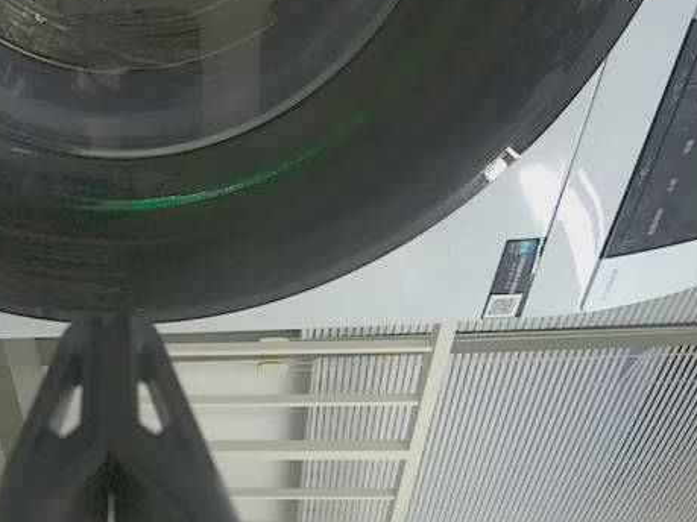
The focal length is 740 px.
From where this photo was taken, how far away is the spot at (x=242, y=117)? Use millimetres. 409 mm, roughly.
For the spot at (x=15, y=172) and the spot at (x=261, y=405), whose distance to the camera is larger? The spot at (x=261, y=405) is further.
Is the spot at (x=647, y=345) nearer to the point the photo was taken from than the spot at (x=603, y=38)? no
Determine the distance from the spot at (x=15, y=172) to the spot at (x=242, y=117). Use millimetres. Around 130 mm, point to point.
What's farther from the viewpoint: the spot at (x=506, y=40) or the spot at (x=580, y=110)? The spot at (x=580, y=110) is further.
